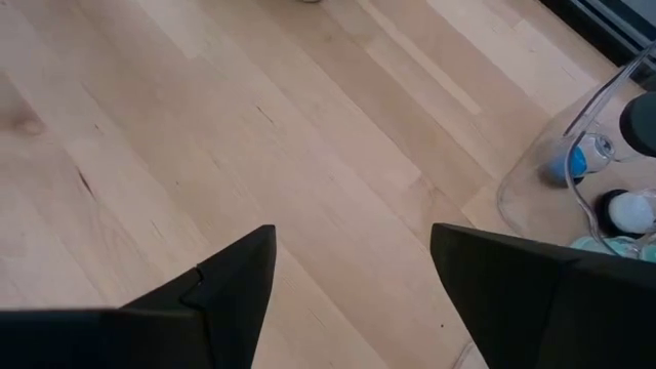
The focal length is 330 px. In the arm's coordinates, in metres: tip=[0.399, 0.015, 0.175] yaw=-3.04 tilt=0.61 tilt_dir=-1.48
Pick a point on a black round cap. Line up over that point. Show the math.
Black round cap: pixel (639, 114)
Where the gripper would land: (337, 257)
Offset right in the picture ≈ 0.199 m
Offset up in the picture ≈ 0.091 m
Picture right, in the arm's axes = (cos(yaw), sin(yaw)) = (cos(-3.04), sin(-3.04)) = (-0.995, -0.101)
Picture up, in the arm's axes = (-sin(yaw), cos(yaw)) = (0.101, -0.995)
Move = offset right × picture right + offset up × picture up = 0.199 × (-0.995, -0.101) + 0.091 × (0.101, -0.995) = (-0.189, -0.111) m
Target = tip + move = (0.399, 0.015) + (-0.189, -0.111) = (0.210, -0.096) m
Distance to move = √((-0.189)² + (-0.111)²) = 0.219 m
Lined up to begin with (within 0.02 m)? 0.219 ≥ 0.02, so no
